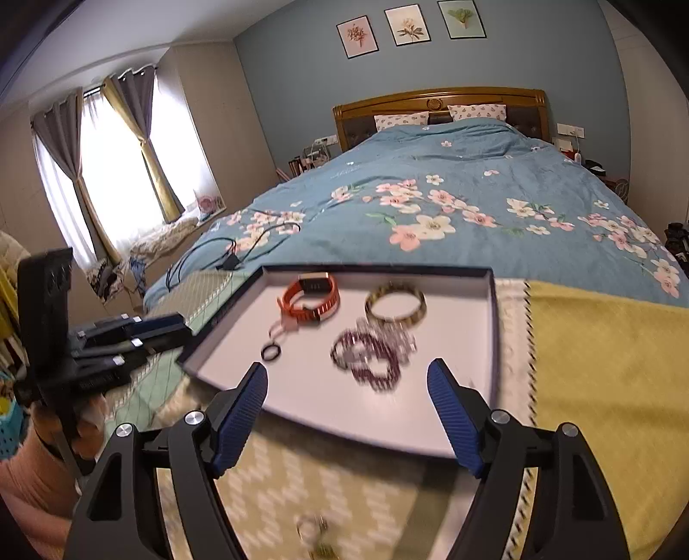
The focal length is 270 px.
the orange watch width	7.3cm
camera-to-orange watch distance	31.1cm
